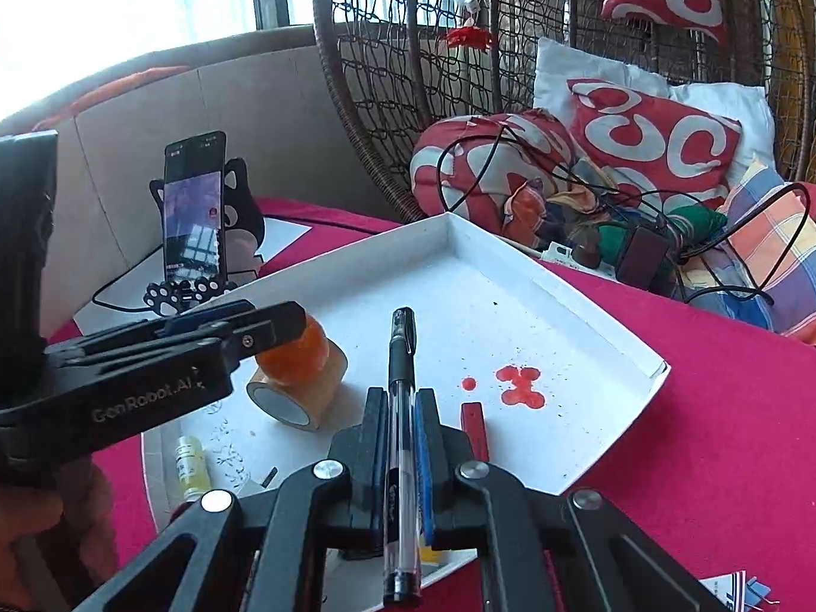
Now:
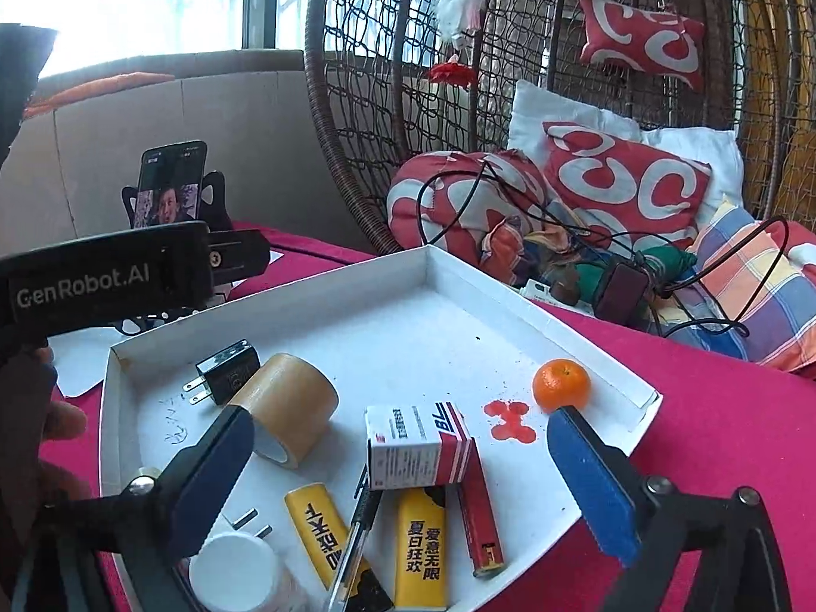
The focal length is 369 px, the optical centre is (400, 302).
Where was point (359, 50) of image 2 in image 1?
[372, 21]
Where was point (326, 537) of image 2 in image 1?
hidden
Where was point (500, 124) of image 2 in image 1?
[525, 83]
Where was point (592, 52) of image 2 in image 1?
[612, 7]
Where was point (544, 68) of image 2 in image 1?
[566, 24]
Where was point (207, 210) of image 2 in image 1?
[231, 194]
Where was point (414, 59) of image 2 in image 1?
[430, 23]
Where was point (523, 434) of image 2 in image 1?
[532, 400]
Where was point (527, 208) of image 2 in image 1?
[551, 168]
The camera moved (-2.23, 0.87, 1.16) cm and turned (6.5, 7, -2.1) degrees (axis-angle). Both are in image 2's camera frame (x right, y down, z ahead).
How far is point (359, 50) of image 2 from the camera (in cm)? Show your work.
Same point in image 1: (372, 21)
Lens distortion: too large to triangulate
Depth ≈ 47.0 cm
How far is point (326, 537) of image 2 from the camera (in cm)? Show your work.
Same point in image 1: hidden, so can't triangulate
Depth ≈ 14.8 cm
